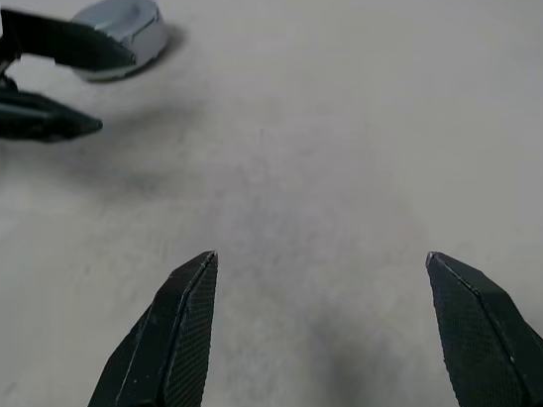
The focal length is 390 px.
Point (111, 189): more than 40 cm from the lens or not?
No
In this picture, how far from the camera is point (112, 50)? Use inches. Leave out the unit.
8.7
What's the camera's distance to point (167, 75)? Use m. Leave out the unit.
0.311
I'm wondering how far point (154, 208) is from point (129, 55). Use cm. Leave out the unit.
8.8
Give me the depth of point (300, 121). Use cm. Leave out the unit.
23.5
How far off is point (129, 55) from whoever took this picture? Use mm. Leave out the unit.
222
